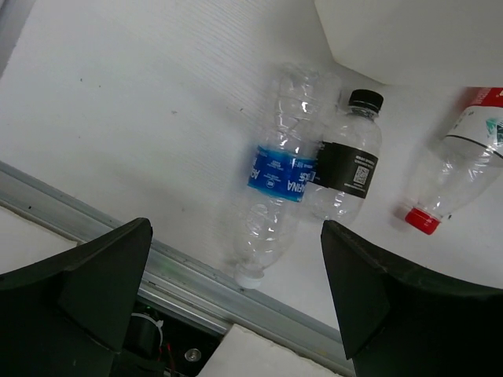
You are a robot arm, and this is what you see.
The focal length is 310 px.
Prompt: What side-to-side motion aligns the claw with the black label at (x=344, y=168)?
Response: 3.8 in to the right.

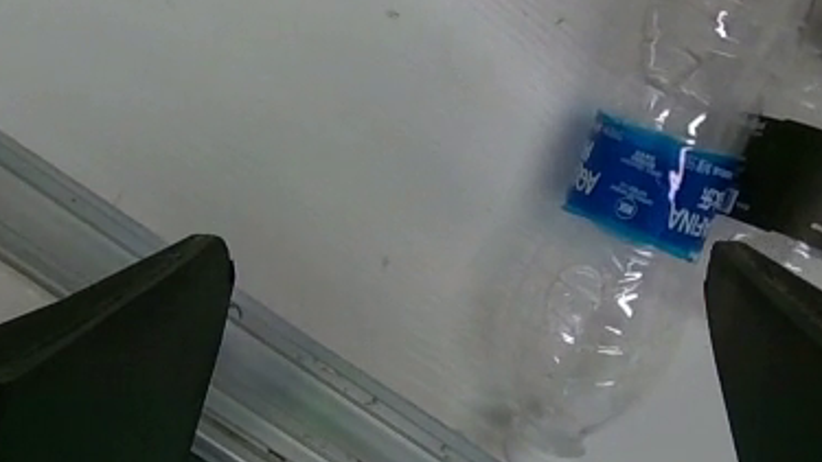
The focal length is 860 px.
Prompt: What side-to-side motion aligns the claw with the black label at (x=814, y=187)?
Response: 4.9 in to the right.

